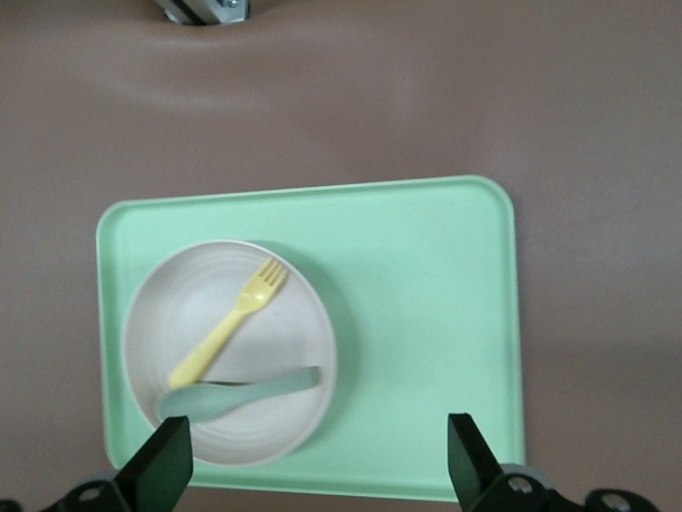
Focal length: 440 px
Operator: What's the additional depth of point (46, 400) compared with point (574, 44)?
Robot: 10.5 cm
Operator: Taking depth into account, what's the distance between point (9, 102) and point (574, 44)?
Robot: 53.8 cm
Operator: What depth would a depth sensor at the camera report for point (321, 258)?
Robot: 38.3 cm
